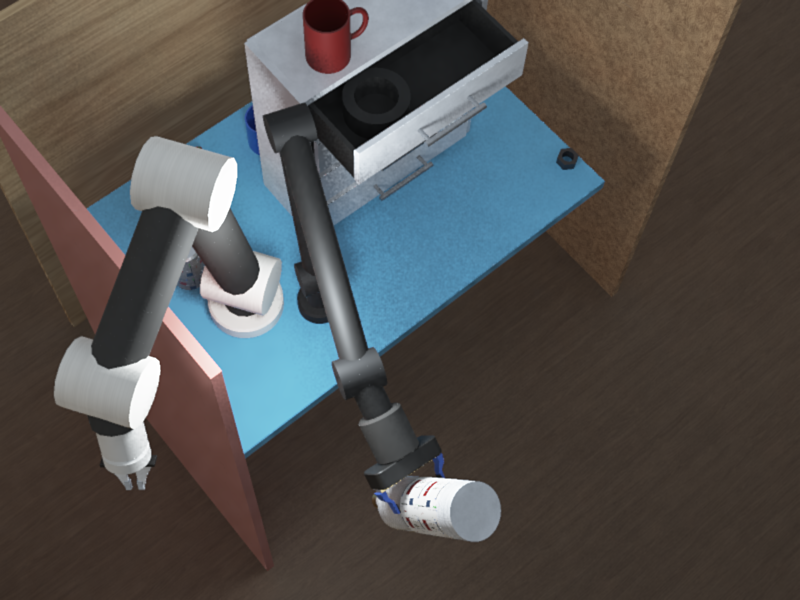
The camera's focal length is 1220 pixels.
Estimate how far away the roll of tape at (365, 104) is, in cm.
209.6
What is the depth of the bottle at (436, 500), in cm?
179.8
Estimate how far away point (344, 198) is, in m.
2.318
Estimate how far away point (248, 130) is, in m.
2.403
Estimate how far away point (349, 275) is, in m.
2.348
